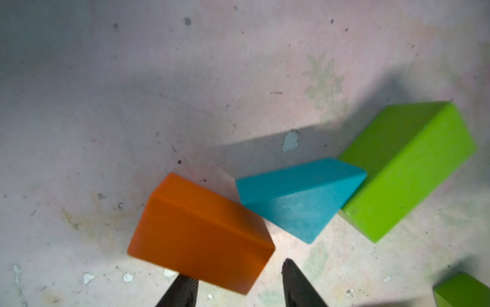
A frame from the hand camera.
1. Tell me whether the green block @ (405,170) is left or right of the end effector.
Right.
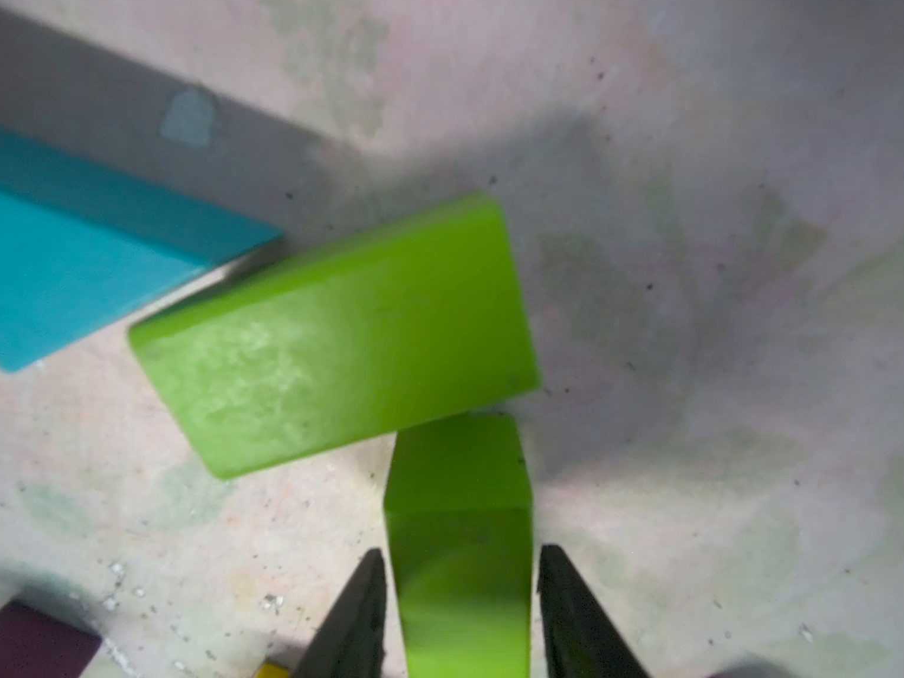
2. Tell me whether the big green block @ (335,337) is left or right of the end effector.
Left.
